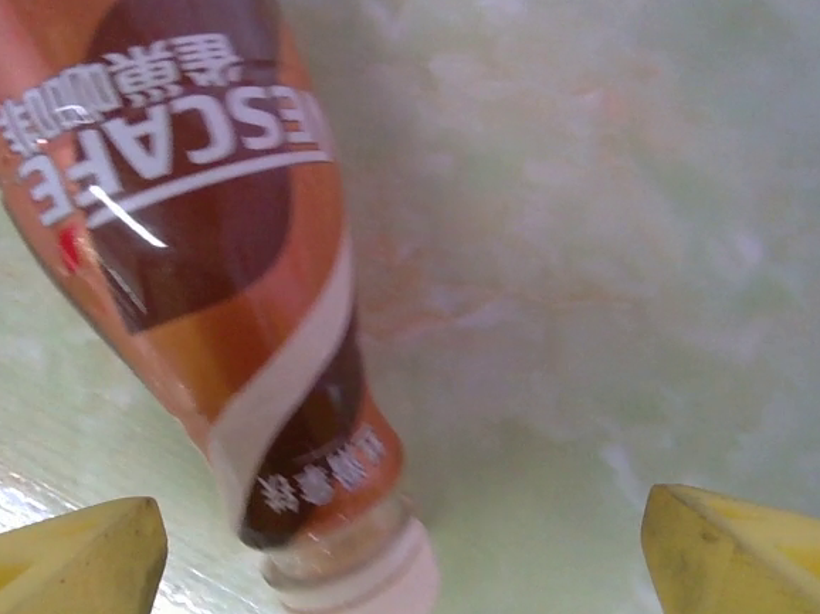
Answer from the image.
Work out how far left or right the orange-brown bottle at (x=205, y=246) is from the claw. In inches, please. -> 1.1 in to the left.
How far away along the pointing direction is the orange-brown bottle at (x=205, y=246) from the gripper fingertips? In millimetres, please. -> Around 6 mm forward.
